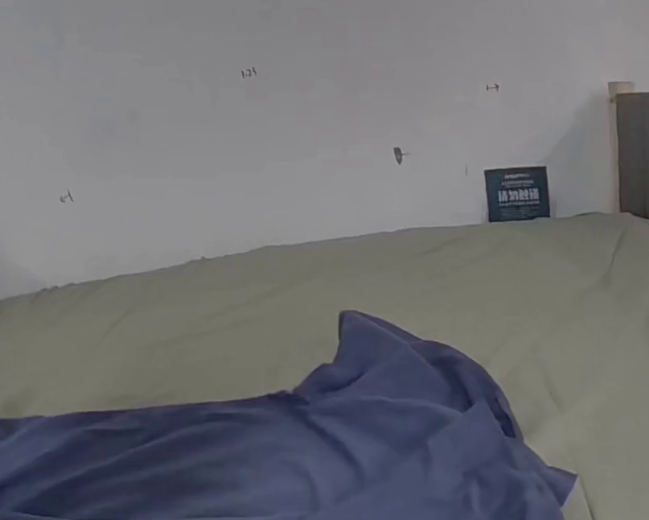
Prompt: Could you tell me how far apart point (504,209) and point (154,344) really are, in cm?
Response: roughly 95.9 cm

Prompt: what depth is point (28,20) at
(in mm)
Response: About 1116 mm from the camera.

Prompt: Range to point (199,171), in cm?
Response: Around 122.8 cm.

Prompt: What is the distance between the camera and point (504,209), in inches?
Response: It's about 46.9 in away.

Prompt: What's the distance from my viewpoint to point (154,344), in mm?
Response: Depth: 648 mm.

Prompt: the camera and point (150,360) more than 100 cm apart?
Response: nope

